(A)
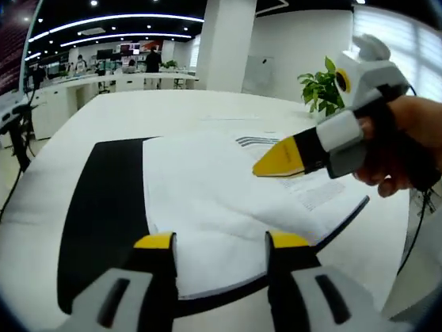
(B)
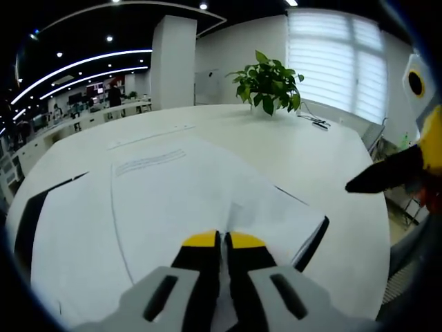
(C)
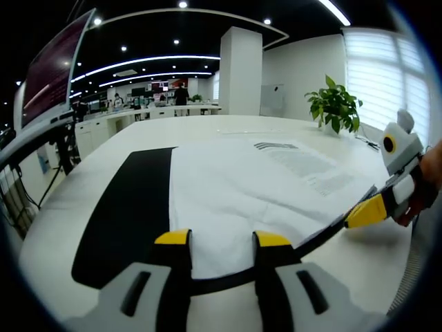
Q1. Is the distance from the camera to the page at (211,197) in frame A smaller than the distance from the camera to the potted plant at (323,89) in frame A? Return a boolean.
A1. true

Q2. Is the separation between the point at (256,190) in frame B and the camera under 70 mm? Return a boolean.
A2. false

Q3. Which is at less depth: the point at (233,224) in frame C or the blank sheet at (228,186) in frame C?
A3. It looks like the point at (233,224) in frame C is nearer.

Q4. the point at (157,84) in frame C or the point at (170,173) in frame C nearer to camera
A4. Pretty sure it's the point at (170,173) in frame C.

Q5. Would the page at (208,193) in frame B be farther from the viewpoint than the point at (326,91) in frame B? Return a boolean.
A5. false

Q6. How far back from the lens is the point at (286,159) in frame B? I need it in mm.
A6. The camera is 281 mm from the point at (286,159) in frame B.

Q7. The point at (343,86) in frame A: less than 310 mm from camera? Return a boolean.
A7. true

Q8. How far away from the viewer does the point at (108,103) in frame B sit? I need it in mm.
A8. About 2908 mm from the camera.

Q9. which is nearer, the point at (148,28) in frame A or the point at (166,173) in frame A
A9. The point at (166,173) in frame A is nearer the lens.

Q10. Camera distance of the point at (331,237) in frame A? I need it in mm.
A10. Its depth is about 166 mm.

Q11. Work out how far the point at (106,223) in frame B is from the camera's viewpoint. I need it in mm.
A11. Maybe 108 mm.

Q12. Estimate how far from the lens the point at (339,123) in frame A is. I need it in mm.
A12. The depth is 91 mm.

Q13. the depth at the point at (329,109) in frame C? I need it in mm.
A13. It's 631 mm away.

